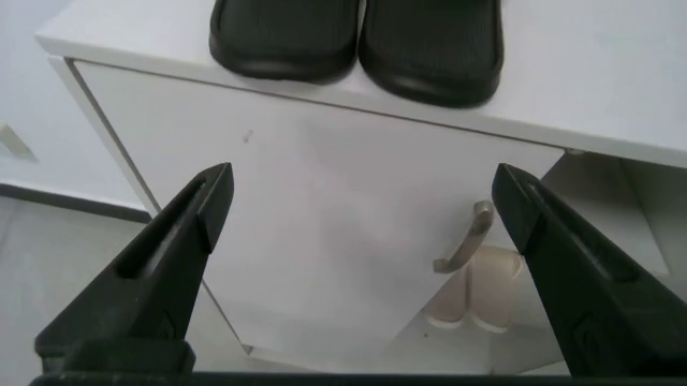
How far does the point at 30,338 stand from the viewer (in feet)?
2.399

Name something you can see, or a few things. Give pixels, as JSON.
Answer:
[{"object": "pale slippers", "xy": [484, 300]}]

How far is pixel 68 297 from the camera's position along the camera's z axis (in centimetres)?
77.5

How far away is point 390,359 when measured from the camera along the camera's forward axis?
639mm
